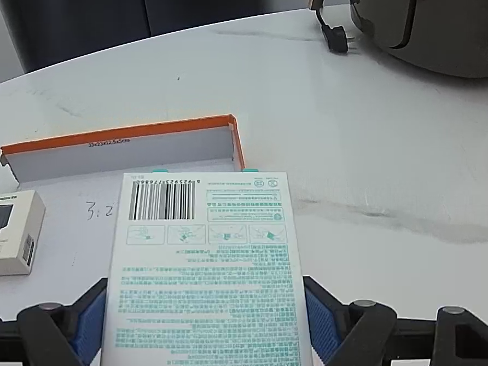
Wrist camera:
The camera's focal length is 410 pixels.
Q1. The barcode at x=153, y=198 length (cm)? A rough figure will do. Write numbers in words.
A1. two centimetres

